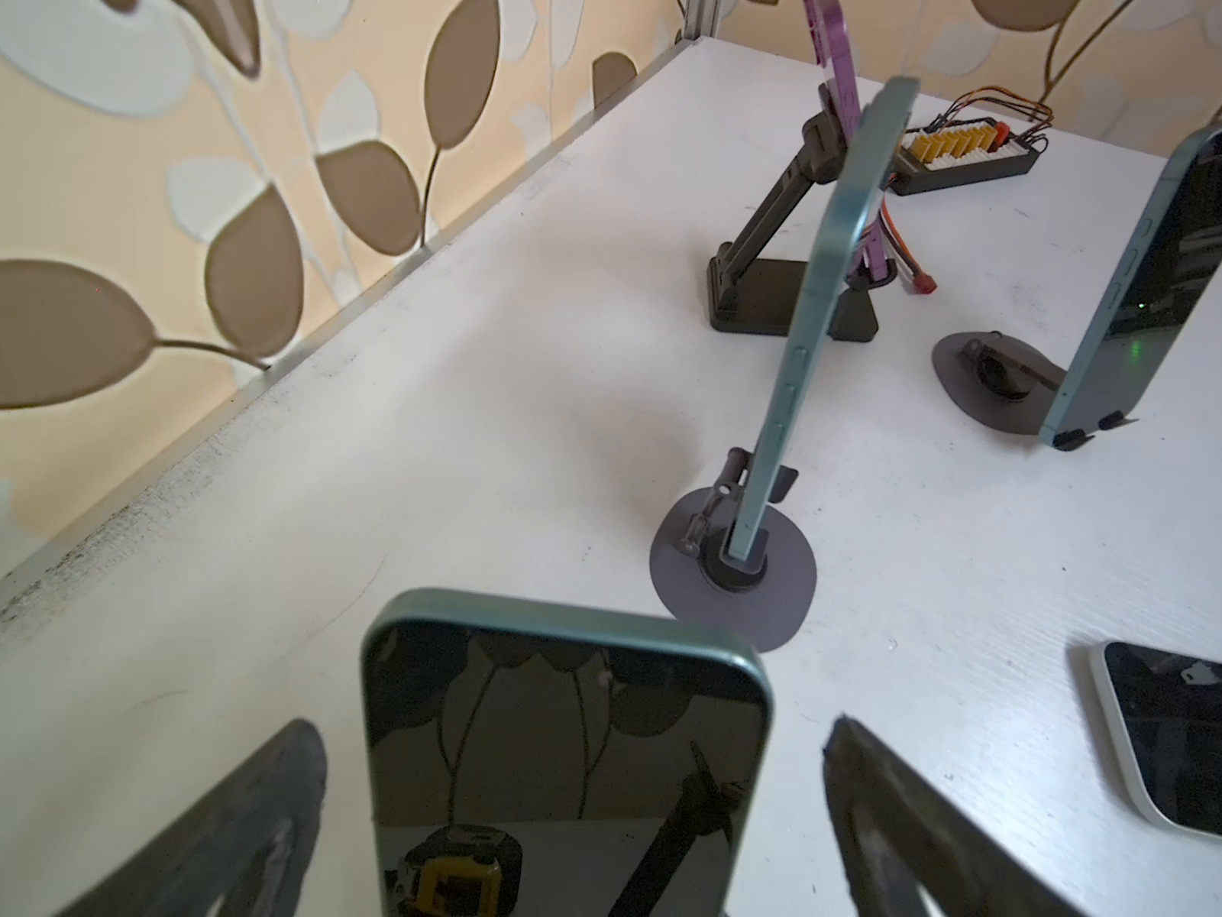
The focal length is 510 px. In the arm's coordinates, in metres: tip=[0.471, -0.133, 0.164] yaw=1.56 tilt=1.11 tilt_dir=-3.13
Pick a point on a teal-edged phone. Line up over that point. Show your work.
Teal-edged phone: pixel (564, 755)
Spot straight below the gripper: (574, 753)
Error right in the picture: about -0.002 m
Error up in the picture: about -0.001 m
Picture right, in the arm's axes = (cos(yaw), sin(yaw)) = (cos(1.56), sin(1.56)) = (0.011, 1.000)
Picture up, in the arm's axes = (-sin(yaw), cos(yaw)) = (-1.000, 0.011)
Move = error right * picture right + error up * picture up = -0.002 * (0.011, 1.000) + (-0.001) * (-1.000, 0.011) = (0.001, -0.002) m
Goal = tip + move = (0.471, -0.133) + (0.001, -0.002) = (0.472, -0.135) m
Distance to move = sqrt(0.001^2 + (-0.002)^2) = 0.002 m
Lined up before moving (within 0.02 m)? 0.002 < 0.02, so yes
